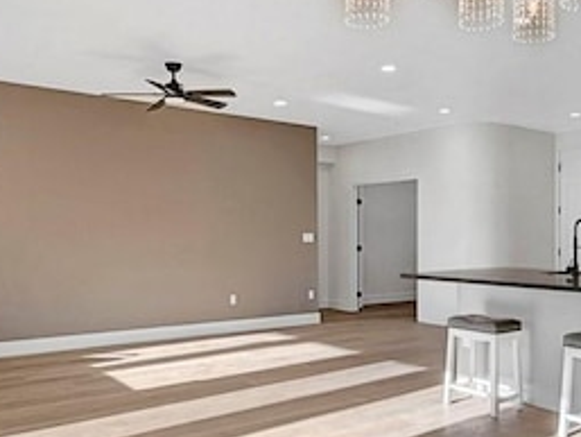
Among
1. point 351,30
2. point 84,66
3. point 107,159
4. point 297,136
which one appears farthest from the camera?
point 297,136

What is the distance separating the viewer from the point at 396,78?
6.31 m

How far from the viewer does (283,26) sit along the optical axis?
487cm

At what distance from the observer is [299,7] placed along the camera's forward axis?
14.7 feet

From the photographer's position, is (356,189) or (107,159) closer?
(107,159)

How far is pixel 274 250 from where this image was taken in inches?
345

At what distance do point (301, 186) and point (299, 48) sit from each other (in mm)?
3725

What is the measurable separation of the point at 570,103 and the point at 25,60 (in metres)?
5.57

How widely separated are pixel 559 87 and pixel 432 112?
5.71 ft

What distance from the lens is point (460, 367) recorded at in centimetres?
519

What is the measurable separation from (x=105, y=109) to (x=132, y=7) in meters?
3.08

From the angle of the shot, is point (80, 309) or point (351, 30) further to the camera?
point (80, 309)

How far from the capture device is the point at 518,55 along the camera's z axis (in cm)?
545

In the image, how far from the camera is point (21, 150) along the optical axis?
279 inches

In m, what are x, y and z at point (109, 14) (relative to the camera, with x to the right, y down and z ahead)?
(-1.22, -1.41, 4.80)

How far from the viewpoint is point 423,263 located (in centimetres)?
919

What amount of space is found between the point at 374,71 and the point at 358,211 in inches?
179

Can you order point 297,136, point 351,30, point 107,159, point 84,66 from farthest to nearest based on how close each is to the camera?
point 297,136
point 107,159
point 84,66
point 351,30

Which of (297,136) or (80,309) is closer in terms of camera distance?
(80,309)

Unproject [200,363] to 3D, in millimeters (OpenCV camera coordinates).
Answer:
(-811, 1356, 6297)

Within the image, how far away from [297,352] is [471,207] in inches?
128

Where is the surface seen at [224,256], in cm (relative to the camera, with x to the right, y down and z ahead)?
(-77, 48, 833)

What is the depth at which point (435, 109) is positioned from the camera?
25.5 ft
